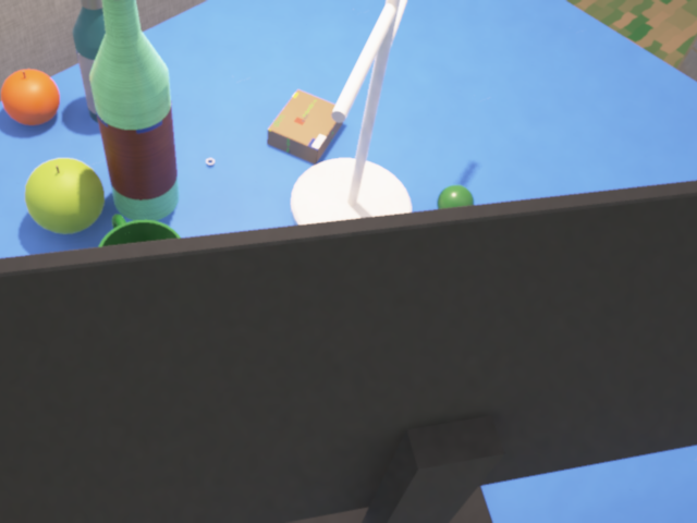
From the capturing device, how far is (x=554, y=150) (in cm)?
101.7

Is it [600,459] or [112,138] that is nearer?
[600,459]

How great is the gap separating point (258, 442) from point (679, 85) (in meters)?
0.945

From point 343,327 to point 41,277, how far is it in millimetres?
133

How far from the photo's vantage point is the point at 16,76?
35.01 inches

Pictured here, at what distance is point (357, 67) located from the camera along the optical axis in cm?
61.1

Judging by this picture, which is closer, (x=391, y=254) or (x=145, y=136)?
(x=391, y=254)

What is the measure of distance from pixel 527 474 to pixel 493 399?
192 millimetres

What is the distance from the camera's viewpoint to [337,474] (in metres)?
0.508

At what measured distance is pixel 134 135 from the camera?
753 millimetres

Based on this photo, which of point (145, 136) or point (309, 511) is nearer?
point (309, 511)

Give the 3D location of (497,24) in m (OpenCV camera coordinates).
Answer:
(0.224, -0.357, 1.157)

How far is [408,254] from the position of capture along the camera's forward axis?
0.986 ft

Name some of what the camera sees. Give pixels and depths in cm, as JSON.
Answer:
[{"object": "box", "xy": [304, 126], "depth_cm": 94.7}]

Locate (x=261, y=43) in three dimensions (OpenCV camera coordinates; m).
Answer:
(-0.122, -0.308, 1.069)

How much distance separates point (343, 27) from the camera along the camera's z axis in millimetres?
1109

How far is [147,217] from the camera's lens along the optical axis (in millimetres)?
861

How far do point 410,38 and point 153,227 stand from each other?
53.7cm
